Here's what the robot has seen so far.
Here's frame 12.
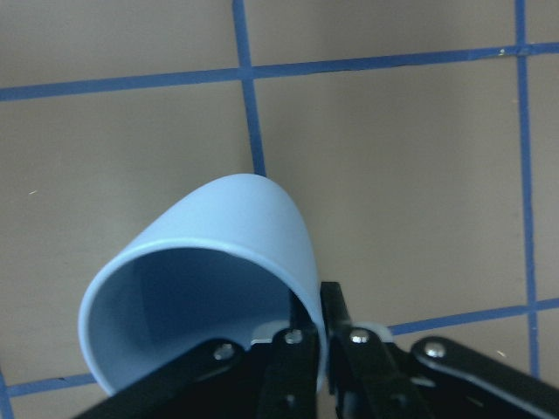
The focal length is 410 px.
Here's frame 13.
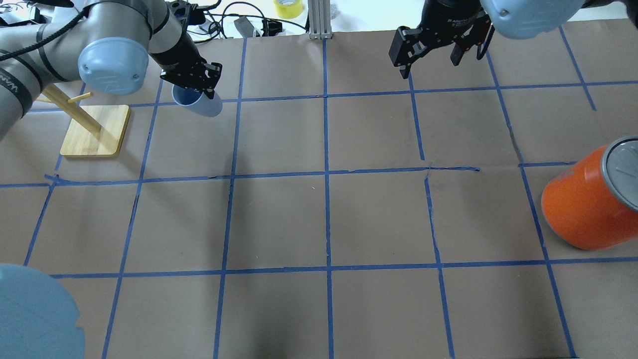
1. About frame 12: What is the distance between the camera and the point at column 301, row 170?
Around 34.8cm.
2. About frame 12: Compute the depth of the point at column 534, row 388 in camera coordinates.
I'd say 9.1cm.
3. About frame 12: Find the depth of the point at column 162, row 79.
Estimated at 32.6cm.
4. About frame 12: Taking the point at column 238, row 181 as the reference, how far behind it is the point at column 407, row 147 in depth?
It's 13.6cm farther away.
